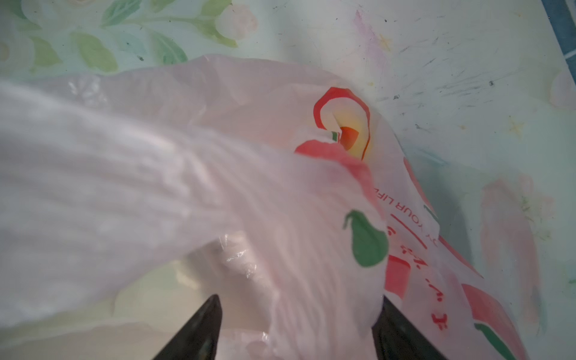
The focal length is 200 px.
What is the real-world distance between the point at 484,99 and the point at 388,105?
0.13m

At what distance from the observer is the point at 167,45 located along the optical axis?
21.9 cm

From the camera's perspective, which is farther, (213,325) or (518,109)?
(518,109)

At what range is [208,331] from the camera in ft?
0.26

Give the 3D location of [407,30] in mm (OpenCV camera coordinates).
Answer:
(145, -187, 256)

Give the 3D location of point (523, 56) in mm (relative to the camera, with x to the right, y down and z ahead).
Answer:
(312, -169, 275)

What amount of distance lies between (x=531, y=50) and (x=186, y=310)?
0.52 meters

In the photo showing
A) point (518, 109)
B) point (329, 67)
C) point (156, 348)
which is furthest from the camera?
point (518, 109)

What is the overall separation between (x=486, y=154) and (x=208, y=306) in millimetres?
341

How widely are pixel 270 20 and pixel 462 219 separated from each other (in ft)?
1.04

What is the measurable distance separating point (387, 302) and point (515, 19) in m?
0.42

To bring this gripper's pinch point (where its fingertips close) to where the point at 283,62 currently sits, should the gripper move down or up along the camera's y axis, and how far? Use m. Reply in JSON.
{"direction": "up", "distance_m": 0.185}

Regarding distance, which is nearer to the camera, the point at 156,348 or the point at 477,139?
the point at 156,348

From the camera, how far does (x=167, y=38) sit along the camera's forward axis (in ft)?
0.72

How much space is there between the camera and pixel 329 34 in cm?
24.3

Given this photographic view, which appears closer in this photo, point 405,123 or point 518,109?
point 405,123

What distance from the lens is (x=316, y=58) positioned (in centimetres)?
23.9

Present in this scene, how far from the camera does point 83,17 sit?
21.1 cm

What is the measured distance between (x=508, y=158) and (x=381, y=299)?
306 millimetres

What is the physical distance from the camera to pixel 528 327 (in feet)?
0.81

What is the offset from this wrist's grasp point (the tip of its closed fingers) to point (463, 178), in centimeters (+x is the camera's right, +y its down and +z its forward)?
(21.1, -6.2, 15.6)

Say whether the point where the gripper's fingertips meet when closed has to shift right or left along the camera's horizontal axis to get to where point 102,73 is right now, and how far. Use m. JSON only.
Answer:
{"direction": "left", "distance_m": 0.195}

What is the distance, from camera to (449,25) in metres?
0.26

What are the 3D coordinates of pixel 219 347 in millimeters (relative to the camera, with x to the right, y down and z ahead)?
(-64, 129, 175)

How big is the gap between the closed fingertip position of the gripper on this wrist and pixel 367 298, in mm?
39

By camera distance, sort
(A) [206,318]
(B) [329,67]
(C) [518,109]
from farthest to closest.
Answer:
(C) [518,109] → (B) [329,67] → (A) [206,318]

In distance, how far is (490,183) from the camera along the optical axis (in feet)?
0.83
